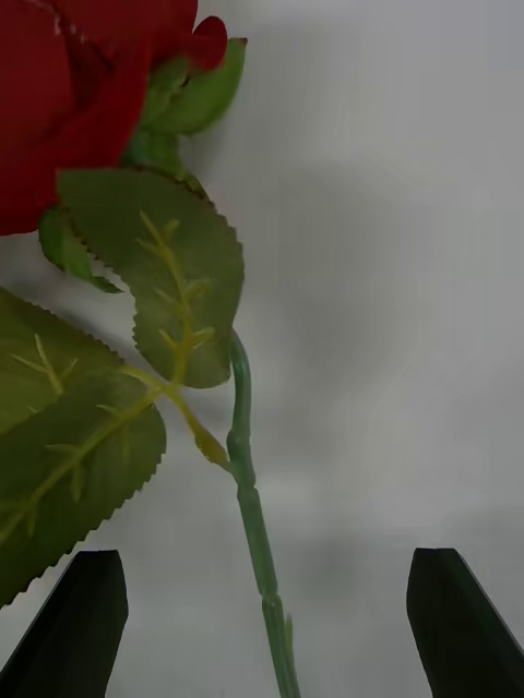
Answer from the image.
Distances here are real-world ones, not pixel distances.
Going straight from point (168, 522) to point (481, 524) covers 10.5 centimetres.
Along the camera's viewing axis, point (481, 524) is 13.7 centimetres out.
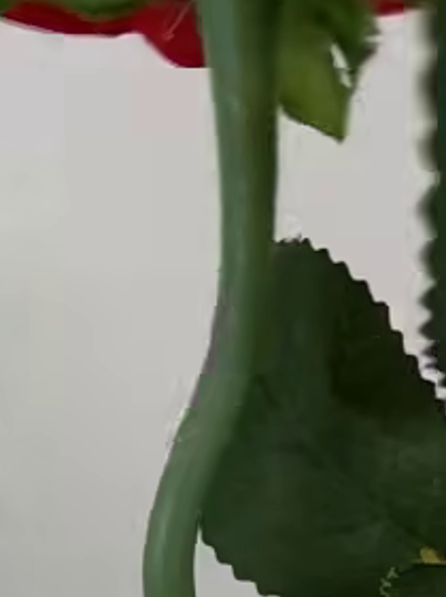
Going straight from point (132, 353) to point (200, 200) covers 7.9 centimetres.
Along the camera's viewing axis, point (132, 353) is 40.1 centimetres out.
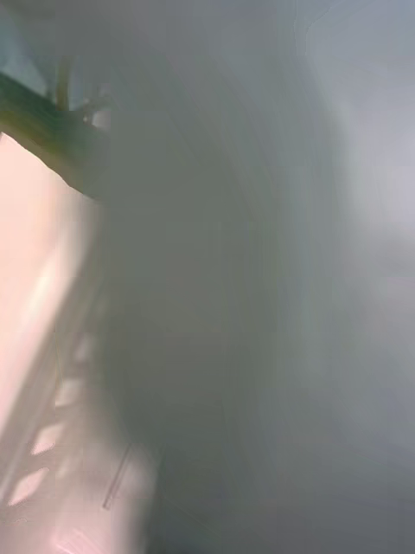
Going straight from point (126, 483) to point (53, 458) covers 6.2 centimetres.
Along the camera's viewing axis, point (27, 512) is 18.9 centimetres out.
